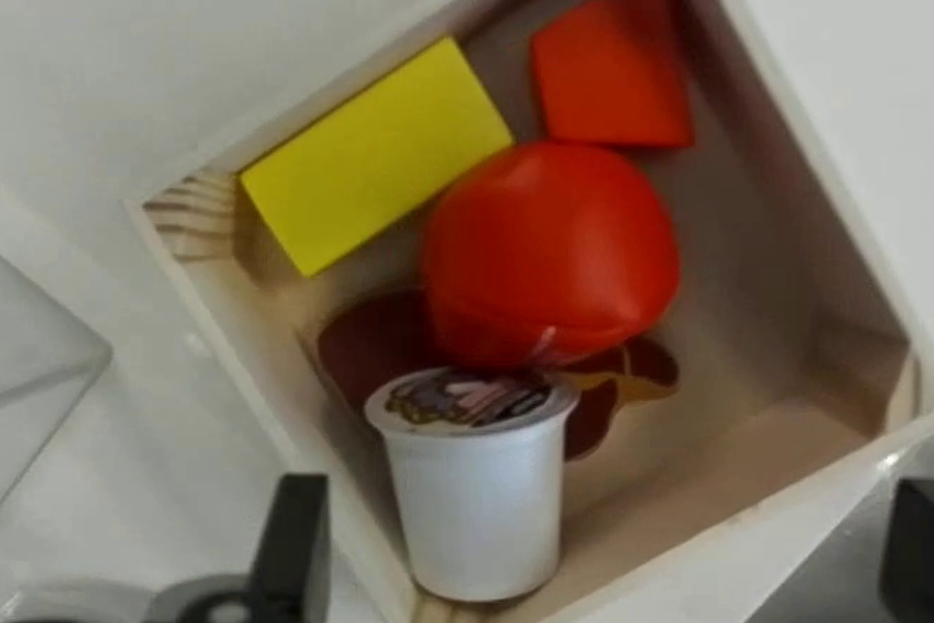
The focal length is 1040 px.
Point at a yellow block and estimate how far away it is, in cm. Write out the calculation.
Position in the image: (376, 156)
Edges: (269, 230), (482, 87)
Size in the image = √((482 − 269)² + (230 − 87)²) = 257 px
Real size ≈ 6.0 cm
Distance = focal length × real size ÷ size in the image = 1040 × 6.0 ÷ 257 = 24.3 cm
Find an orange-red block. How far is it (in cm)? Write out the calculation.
Position in the image: (613, 60)
Edges: (532, 69), (683, 53)
Size in the image = √((683 − 532)² + (69 − 53)²) = 152 px
Real size ≈ 3.3 cm
Distance = focal length × real size ÷ size in the image = 1040 × 3.3 ÷ 152 = 22.6 cm
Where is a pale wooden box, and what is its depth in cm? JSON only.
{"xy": [748, 469], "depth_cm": 24.4}
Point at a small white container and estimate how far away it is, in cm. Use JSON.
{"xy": [482, 505], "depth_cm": 23.0}
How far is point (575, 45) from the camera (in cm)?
22.5
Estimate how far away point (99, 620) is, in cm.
30.4
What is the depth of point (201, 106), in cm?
27.4
